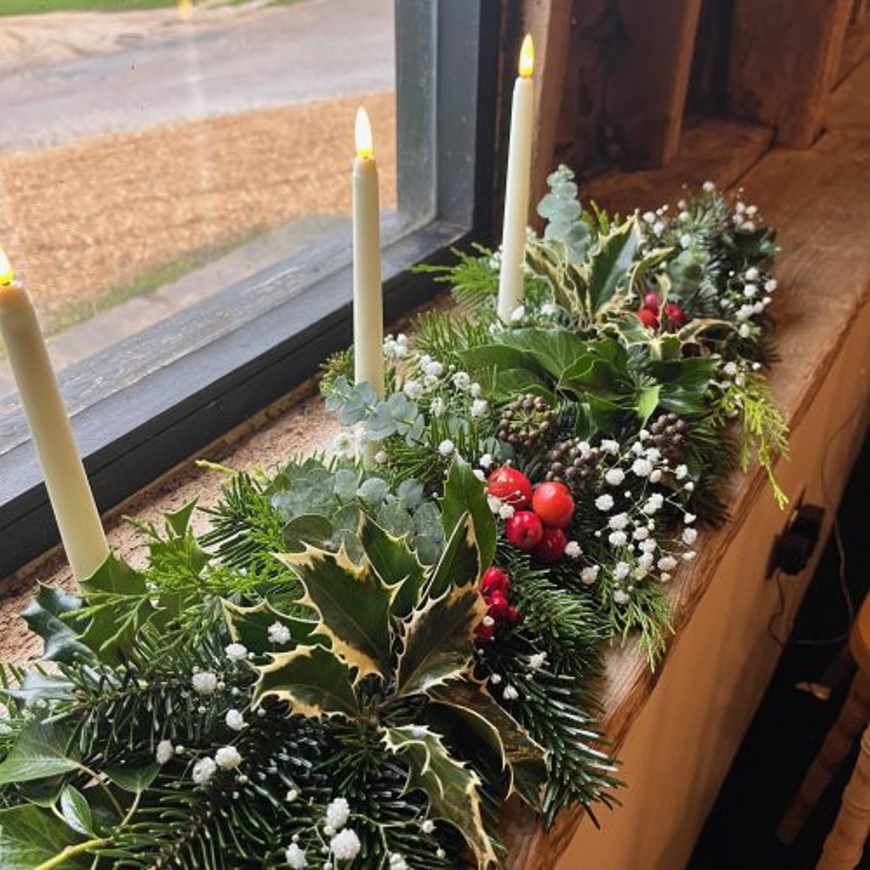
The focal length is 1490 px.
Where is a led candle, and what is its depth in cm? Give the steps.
Position in the image: (515, 188)
Edge pixels: (505, 321), (529, 39)
Apparent size = √((529 - 505)² + (321 - 39)²) = 283 px
Real size ≈ 20.5 cm
Distance from the camera = focal length × real size / apparent size = 1490 × 20.5 / 283 = 107.9 cm
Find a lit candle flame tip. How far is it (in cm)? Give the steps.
Position in the image: (364, 134)
Edge pixels: (361, 107), (366, 157)
Apparent size = √((366 - 361)² + (157 - 107)²) = 50 px
Real size ≈ 3.0 cm
Distance from the camera = focal length × real size / apparent size = 1490 × 3.0 / 50 = 89.4 cm
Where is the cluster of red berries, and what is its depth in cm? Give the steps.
Position in the image: (540, 514)
Edge pixels: (501, 467), (564, 554)
Apparent size = √((564 - 501)² + (554 - 467)²) = 107 px
Real size ≈ 7.1 cm
Distance from the camera = focal length × real size / apparent size = 1490 × 7.1 / 107 = 98.9 cm
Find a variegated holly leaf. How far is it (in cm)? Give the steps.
Position in the image: (347, 606)
Edge pixels: (310, 547), (387, 669)
Apparent size = √((387 - 310)² + (669 - 547)²) = 144 px
Real size ≈ 8.1 cm
Distance from the camera = focal length × real size / apparent size = 1490 × 8.1 / 144 = 83.8 cm
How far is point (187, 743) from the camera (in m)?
0.843
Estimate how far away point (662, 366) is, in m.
1.098
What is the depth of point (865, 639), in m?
1.432
